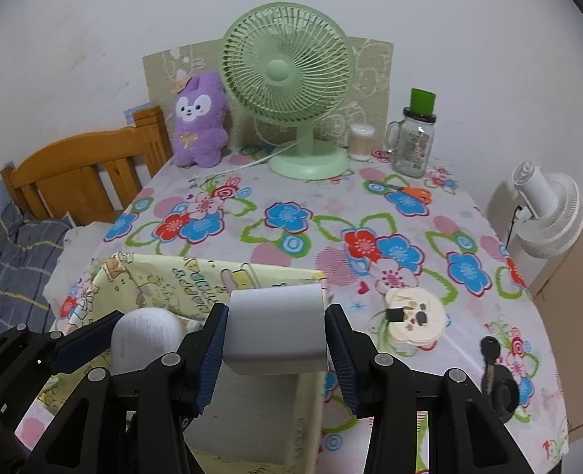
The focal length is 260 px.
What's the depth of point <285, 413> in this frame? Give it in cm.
17.9
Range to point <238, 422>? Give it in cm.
17.1
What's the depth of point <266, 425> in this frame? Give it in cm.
17.0
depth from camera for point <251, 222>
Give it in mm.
378
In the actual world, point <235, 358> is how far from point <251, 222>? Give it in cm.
29.3
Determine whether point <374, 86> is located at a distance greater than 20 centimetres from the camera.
Yes.
